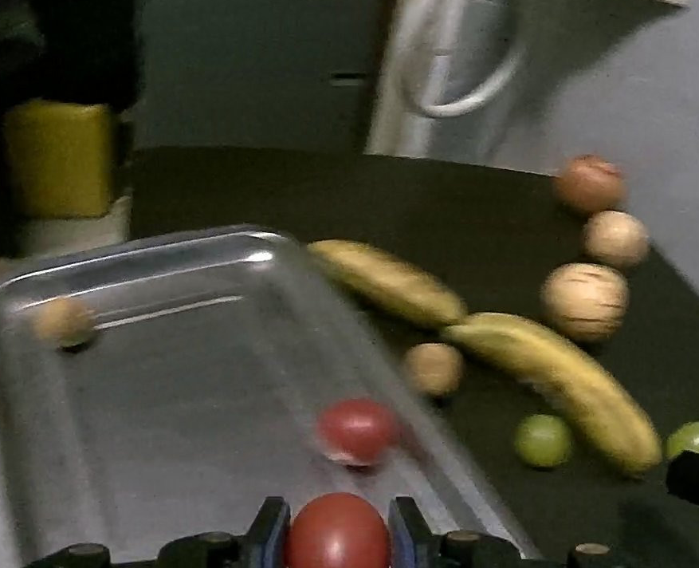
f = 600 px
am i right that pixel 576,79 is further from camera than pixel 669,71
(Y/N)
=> Y
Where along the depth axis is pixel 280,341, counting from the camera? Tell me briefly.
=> Roughly 325 millimeters.
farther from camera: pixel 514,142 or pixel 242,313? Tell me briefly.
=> Probably pixel 514,142.
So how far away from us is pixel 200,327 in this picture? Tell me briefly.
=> Its depth is about 324 millimeters.
